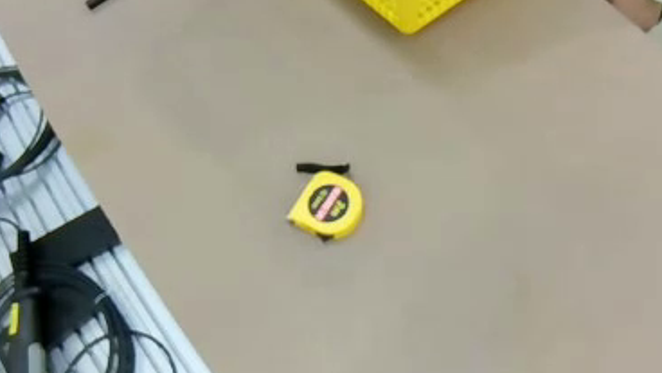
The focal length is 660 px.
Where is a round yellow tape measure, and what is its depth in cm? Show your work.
Pixel: (328, 208)
Edges: (324, 238), (327, 166)
Apparent span = sqrt((327 - 324)^2 + (238 - 166)^2) = 72 px
Real span: about 7.1 cm
Depth = focal length * real span / apparent span = 660 * 7.1 / 72 = 65.1 cm
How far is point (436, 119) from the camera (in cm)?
65.0
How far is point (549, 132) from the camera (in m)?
0.61
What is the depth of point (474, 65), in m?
0.66
